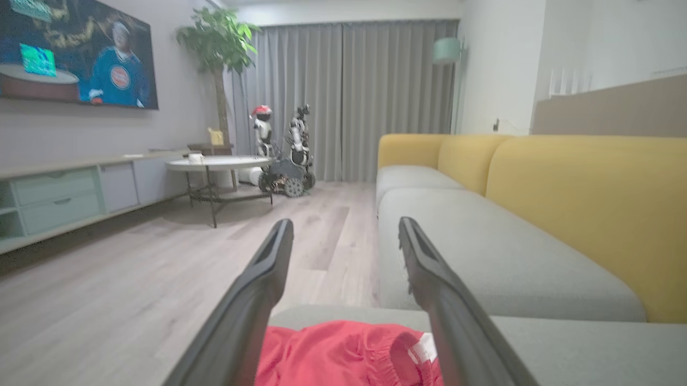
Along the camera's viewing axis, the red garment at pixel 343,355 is 0.27 meters out.
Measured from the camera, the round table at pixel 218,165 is 1.85 meters away.
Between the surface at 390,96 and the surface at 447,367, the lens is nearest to the surface at 447,367.
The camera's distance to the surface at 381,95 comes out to 3.55 meters.
